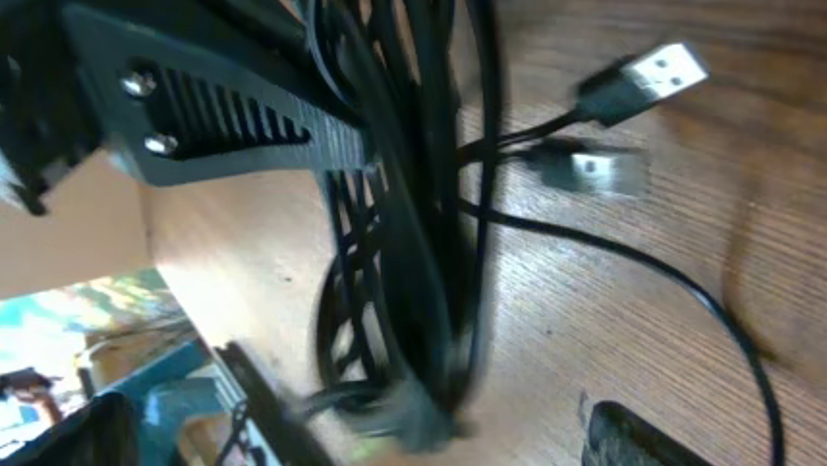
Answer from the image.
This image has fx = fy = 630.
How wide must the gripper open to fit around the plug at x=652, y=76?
0.016 m
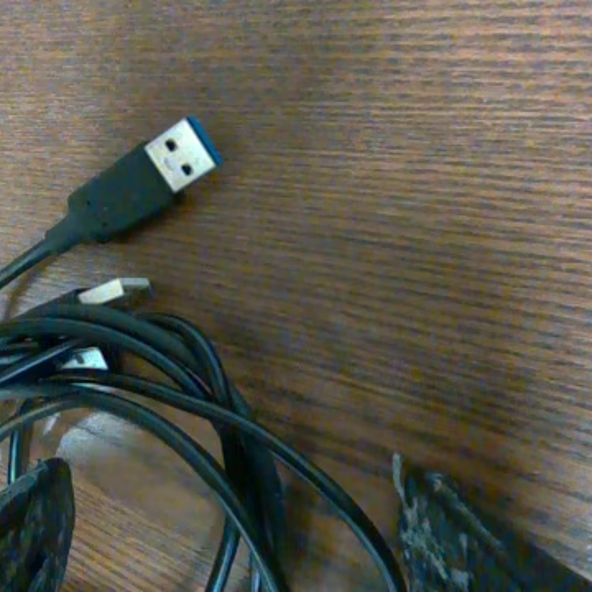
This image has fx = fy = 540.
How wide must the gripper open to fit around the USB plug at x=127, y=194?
0.015 m
